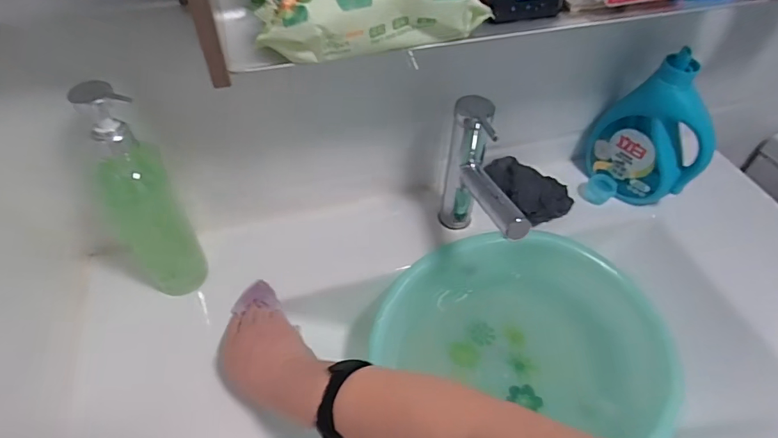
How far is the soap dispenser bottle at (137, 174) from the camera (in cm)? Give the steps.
Endpoints: (85, 81), (183, 295)
Actual size ≈ 26.1 cm
Size in the image = sqrt((183 - 85)^2 + (295 - 81)^2) = 235 px
Focal length ≈ 470 px
Distance = focal length * actual size / size in the image = 470 * 26.1 / 235 = 52.2 cm
